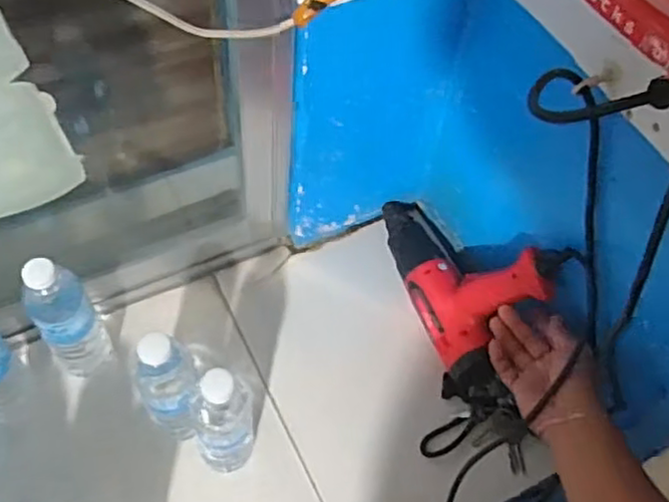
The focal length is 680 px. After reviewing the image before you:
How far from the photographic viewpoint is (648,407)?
26.31 inches

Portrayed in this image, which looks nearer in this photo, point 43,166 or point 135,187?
point 43,166

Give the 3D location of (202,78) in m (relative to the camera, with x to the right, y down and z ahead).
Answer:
(-0.195, -0.257, 1.009)

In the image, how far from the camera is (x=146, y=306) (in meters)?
0.890

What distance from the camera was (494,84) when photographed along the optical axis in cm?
73.6

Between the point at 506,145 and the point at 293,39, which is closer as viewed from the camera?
the point at 293,39

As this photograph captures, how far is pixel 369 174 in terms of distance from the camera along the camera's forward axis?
35.24 inches

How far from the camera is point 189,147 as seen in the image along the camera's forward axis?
1059mm

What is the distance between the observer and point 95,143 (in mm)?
922

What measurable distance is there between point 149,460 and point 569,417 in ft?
1.524

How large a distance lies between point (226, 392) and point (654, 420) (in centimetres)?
41.4

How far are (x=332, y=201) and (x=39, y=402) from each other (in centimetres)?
43.9

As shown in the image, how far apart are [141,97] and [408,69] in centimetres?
44.0

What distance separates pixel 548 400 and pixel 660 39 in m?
0.406

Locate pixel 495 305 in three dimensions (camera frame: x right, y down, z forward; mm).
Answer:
(181, 61, 769)

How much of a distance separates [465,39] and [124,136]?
54.9cm

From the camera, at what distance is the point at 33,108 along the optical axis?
23.49 inches

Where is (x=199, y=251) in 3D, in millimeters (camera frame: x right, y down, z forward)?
(-181, 1, 914)

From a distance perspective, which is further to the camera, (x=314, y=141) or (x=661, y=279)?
(x=314, y=141)

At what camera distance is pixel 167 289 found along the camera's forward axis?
904 mm

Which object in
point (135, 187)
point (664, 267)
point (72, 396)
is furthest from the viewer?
point (135, 187)

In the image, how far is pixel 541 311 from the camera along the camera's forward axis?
773mm

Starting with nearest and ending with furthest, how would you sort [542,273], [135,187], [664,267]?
1. [664,267]
2. [542,273]
3. [135,187]
